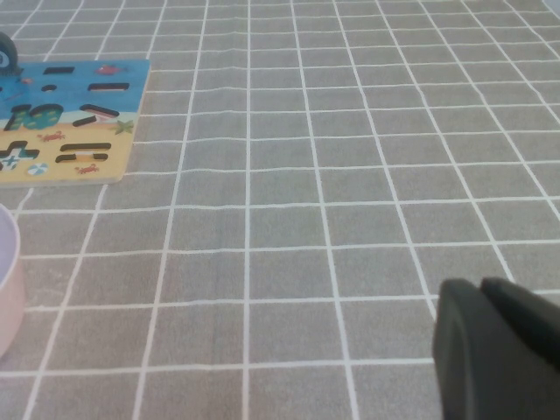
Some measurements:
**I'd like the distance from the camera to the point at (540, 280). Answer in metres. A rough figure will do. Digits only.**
0.29

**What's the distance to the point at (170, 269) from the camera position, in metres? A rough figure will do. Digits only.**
0.31

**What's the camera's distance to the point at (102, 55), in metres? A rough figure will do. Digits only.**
0.52

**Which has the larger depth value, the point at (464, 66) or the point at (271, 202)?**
point at (464, 66)

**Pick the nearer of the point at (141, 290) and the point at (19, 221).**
point at (141, 290)

